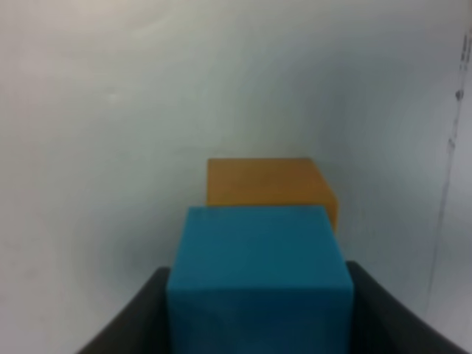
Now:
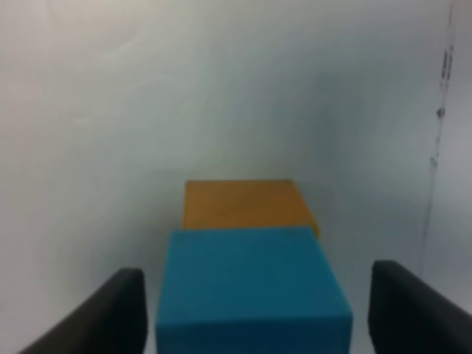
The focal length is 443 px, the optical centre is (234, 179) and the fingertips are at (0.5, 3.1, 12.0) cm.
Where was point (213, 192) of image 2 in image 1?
[235, 170]
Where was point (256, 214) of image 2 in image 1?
[277, 191]
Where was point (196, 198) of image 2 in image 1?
[218, 175]
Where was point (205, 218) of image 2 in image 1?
[228, 194]
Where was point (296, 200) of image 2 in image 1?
[315, 177]
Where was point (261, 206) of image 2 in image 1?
[282, 183]
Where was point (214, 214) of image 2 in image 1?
[237, 191]
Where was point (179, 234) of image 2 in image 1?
[197, 209]
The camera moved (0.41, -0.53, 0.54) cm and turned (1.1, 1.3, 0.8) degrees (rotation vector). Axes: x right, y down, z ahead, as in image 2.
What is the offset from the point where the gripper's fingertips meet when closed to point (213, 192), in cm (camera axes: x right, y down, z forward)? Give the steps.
Same point in image 1: (235, 170)
Lens distortion: small, but there's too little parallax to triangulate reliably
Depth ≈ 16.2 cm
Right of the camera = (x - centre x) · depth / focal length = (213 - 234) · 16.2 / 443 = -0.8 cm
Down from the camera = (y - centre y) · depth / focal length = (192 - 179) · 16.2 / 443 = 0.5 cm
Offset = (right, down, depth) - fingertips = (-0.8, 0.5, 16.2) - (0.5, 3.1, 12.0) = (-1.3, -2.6, 4.2) cm
Between the fingers? no
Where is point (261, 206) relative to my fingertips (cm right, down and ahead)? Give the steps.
Same point in image 1: (282, 183)
Lens distortion: small
With the camera's turn undone = (282, 183) rotated by (-1.1, -1.3, -0.8) degrees = (272, 191)
Disparity in y = 191 - 206 = -15 px
Pixels from centre = 191 - 179 = 12 px
Depth = (focal length · move down - pixels from centre · move ahead) / disparity = (443 · (-0.53) - 12 · 0.54) / (-15) = (-234.79 - 6.48) / (-15) = -241.27 / (-15) = 16.1 cm
Right of the camera = (x - centre x) · depth / focal length = (261 - 234) · 16.1 / 443 = 1.0 cm
Down from the camera = (y - centre y) · depth / focal length = (206 - 179) · 16.1 / 443 = 1.0 cm
Offset = (right, down, depth) - fingertips = (1.0, 1.0, 16.1) - (0.5, 3.1, 12.0) = (0.5, -2.1, 4.1) cm
Between the fingers? no
